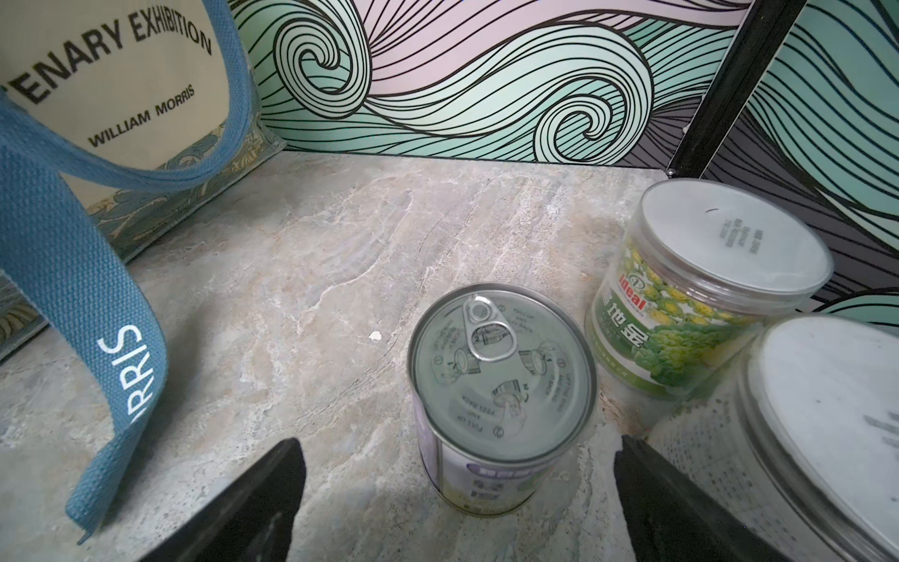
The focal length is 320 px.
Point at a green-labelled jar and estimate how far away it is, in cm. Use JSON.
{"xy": [705, 277], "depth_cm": 14.6}
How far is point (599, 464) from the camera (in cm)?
17.7
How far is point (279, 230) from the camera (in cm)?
29.1
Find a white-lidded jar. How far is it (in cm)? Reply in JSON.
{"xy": [826, 414], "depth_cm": 10.2}
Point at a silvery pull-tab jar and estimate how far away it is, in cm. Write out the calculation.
Location: (501, 374)
Endpoints: (414, 409), (596, 383)
Size in the image = sqrt((596 - 414)**2 + (409 - 383)**2) = 184 px
Actual size ~ 7.1 cm
Distance from the camera = focal length * actual size / size in the image = 320 * 7.1 / 184 = 12.3 cm
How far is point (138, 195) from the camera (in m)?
0.234
